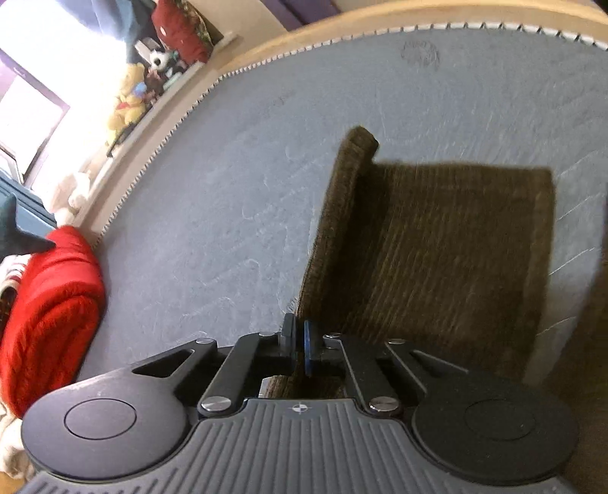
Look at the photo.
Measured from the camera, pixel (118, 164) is 95.8 cm away.
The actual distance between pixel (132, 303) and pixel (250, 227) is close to 35.3 cm.
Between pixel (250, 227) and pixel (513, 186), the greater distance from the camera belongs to pixel (250, 227).
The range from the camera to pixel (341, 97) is 41.4 cm.
